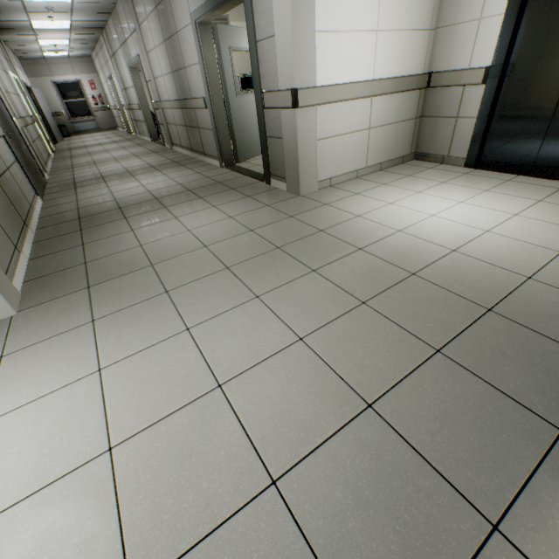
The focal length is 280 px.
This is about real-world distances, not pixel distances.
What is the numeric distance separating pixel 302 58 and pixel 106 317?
3.05 metres

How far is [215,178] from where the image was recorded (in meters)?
4.75

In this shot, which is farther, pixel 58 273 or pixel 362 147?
pixel 362 147

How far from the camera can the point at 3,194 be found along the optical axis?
9.70 ft

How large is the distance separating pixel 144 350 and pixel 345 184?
10.7 feet

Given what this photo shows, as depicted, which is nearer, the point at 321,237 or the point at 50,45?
the point at 321,237

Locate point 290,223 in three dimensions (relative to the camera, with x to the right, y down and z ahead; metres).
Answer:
(0.11, -0.59, 2.93)

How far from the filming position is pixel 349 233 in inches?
103

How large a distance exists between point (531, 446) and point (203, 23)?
5.83 meters

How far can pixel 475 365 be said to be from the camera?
134 centimetres

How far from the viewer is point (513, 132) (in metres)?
3.48

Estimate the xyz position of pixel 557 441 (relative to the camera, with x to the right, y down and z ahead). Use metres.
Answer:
(1.04, 0.61, 1.05)

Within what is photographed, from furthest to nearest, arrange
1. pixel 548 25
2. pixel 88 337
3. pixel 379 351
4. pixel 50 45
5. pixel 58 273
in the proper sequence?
pixel 50 45, pixel 548 25, pixel 58 273, pixel 88 337, pixel 379 351

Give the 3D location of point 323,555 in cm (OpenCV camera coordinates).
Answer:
(13, 84, 85)

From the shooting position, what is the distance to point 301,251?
2416 mm

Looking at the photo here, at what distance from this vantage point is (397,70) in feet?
11.9

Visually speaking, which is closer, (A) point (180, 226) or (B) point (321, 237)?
(B) point (321, 237)

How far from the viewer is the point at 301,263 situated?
225 centimetres

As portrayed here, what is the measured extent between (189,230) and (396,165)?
3354 mm

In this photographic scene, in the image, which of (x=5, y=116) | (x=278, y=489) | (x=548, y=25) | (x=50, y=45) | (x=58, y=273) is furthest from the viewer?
(x=50, y=45)

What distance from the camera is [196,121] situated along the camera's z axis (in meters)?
5.67

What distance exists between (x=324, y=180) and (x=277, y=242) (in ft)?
5.34

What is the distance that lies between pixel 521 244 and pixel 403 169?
2444 millimetres
